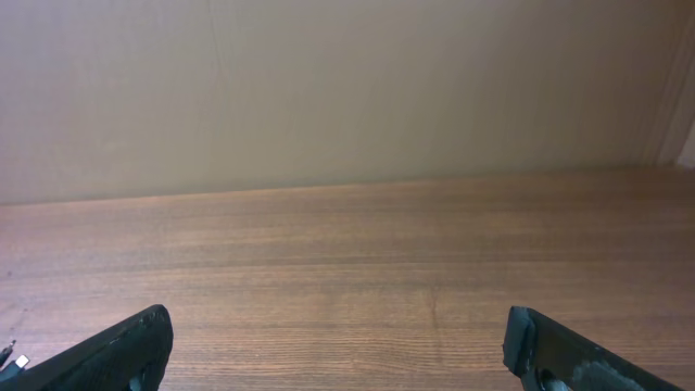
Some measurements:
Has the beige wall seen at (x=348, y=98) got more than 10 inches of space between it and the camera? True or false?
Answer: true
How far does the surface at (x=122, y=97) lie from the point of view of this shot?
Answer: 23.1 inches
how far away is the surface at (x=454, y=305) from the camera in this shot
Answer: 13.7 inches
